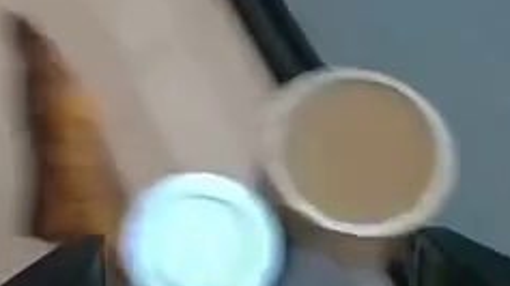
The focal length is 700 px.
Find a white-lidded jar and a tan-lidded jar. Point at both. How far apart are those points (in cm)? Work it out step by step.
White-lidded jar: pixel (201, 229), depth ≈ 20.7 cm
Tan-lidded jar: pixel (360, 153), depth ≈ 21.6 cm
Difference across the image ≈ 5.4 cm
Depth difference = 21.6 - 20.7 = 0.9 cm
Straight-line distance = √(difference across the image² + depth difference²) = √(5.4² + 0.9²) = 5.5 cm
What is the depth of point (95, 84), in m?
0.353
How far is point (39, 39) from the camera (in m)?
0.240
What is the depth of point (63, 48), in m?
0.363
